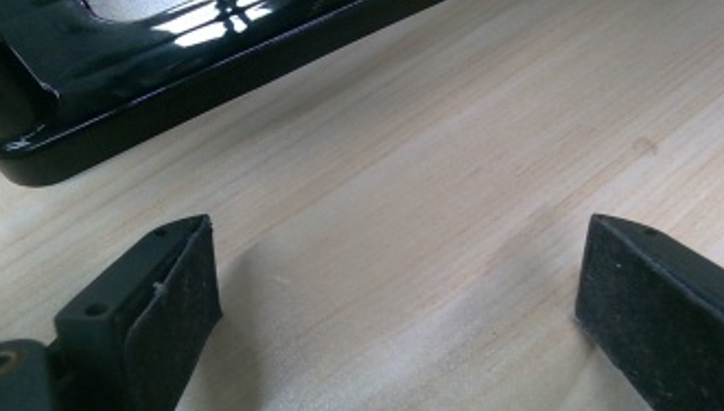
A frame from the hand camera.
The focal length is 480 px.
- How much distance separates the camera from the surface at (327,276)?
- ~4.2 inches.
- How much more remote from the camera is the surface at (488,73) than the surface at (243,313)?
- ~1.4 inches.
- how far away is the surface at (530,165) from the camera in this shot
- ~4.8 inches.
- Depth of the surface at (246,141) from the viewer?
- ~4.9 inches.
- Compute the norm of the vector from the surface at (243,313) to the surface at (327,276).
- ~0.8 inches.
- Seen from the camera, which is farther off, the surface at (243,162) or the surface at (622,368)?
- The surface at (243,162).
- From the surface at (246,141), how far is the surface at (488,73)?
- ~2.8 inches.
